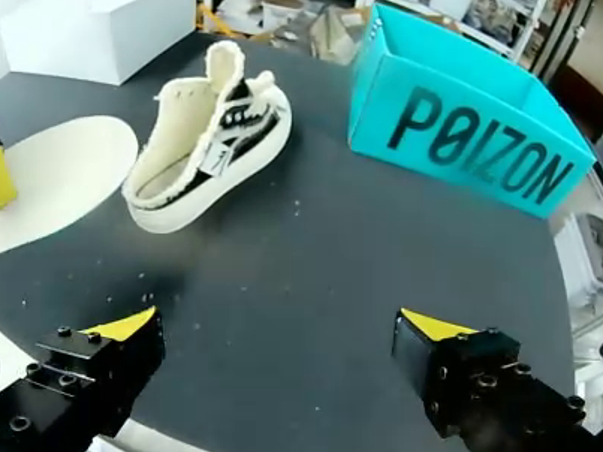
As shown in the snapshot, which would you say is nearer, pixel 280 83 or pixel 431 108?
pixel 431 108

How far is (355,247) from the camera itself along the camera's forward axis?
0.342 meters

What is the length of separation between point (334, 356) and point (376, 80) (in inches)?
12.14

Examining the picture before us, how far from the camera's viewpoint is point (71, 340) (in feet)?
0.214

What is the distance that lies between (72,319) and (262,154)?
0.916ft

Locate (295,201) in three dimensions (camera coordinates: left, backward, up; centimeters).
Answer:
(0.7, -36.2, 2.8)

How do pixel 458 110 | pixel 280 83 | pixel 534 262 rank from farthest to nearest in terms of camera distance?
pixel 280 83 → pixel 534 262 → pixel 458 110

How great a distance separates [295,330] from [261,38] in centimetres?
223.2

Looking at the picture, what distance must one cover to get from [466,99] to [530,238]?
0.256 metres

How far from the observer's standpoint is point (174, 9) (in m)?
0.490

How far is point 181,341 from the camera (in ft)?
0.814

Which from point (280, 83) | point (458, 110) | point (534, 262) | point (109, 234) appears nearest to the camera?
point (109, 234)

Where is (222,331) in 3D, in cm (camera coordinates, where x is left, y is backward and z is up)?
(6.8, -26.2, -9.4)

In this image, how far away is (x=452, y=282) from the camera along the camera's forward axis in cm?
34.0

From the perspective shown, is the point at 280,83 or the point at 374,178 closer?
the point at 374,178

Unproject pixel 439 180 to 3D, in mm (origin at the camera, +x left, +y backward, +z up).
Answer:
(-207, -440, 66)

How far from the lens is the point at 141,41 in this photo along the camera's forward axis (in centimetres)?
44.2

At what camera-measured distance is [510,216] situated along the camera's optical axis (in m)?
0.431

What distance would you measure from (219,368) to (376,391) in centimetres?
14.1

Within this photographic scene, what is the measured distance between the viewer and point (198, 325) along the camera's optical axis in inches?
10.24

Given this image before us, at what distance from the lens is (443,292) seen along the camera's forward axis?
330 mm

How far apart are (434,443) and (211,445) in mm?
203

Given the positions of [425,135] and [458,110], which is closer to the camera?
[458,110]
